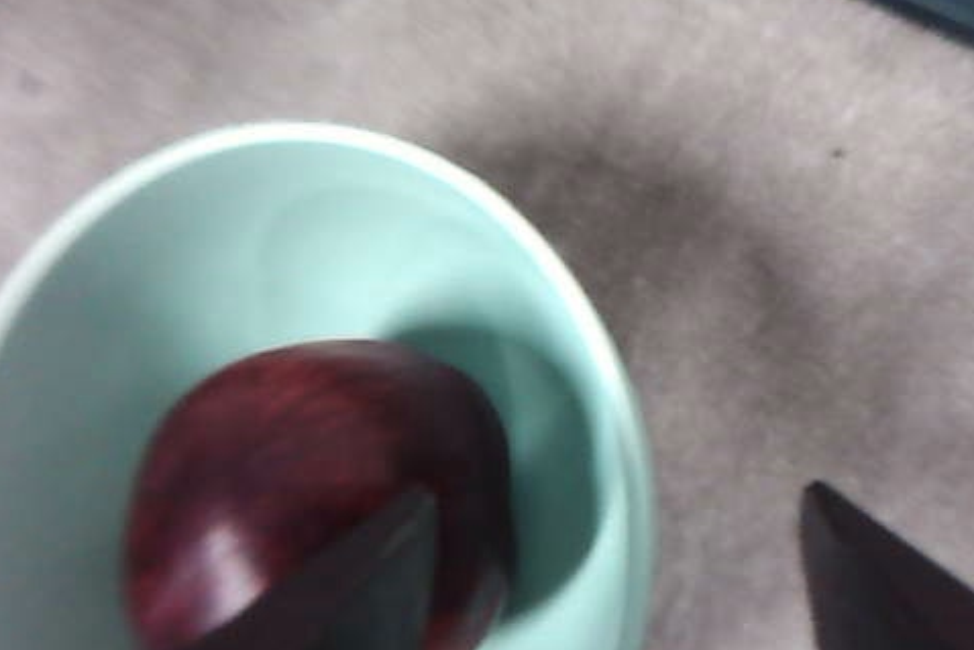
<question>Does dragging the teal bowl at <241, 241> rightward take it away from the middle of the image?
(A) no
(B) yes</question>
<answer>A</answer>
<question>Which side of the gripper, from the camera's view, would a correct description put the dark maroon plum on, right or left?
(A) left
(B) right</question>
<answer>A</answer>
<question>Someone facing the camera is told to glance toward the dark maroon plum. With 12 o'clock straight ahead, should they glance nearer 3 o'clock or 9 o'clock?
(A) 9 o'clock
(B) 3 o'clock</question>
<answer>B</answer>
